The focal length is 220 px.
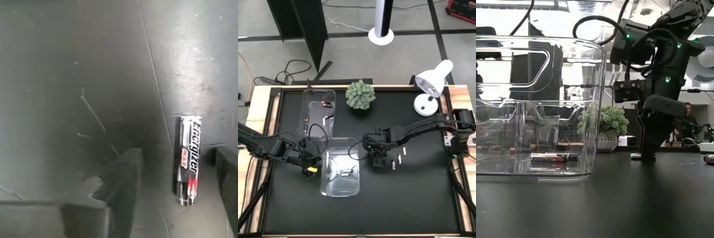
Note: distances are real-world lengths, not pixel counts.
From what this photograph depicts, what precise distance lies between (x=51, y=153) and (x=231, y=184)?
3.22 inches

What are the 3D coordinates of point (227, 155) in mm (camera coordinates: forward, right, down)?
(87, 46, 16)

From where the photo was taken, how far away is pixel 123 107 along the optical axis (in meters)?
0.104

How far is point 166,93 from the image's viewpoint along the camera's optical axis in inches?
3.97

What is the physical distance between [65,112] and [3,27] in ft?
0.150

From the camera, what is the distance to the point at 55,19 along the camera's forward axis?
0.104 m

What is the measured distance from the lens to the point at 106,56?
103mm

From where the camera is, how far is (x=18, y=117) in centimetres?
10.9

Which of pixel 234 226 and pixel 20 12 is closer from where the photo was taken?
pixel 234 226

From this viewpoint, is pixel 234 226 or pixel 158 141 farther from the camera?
pixel 158 141

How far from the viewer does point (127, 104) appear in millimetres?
104

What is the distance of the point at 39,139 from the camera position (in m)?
0.109

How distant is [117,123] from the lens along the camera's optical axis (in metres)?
0.105

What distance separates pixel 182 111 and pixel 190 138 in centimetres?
1.4

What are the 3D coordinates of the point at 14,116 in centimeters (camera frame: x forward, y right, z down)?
(11.0, -4.7, -0.1)

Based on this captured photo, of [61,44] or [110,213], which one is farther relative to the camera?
[61,44]

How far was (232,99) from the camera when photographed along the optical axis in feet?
0.320

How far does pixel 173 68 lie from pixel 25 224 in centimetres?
8.4

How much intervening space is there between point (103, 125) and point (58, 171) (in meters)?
0.031

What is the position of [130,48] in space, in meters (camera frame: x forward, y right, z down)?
(0.101, 0.006, -0.032)
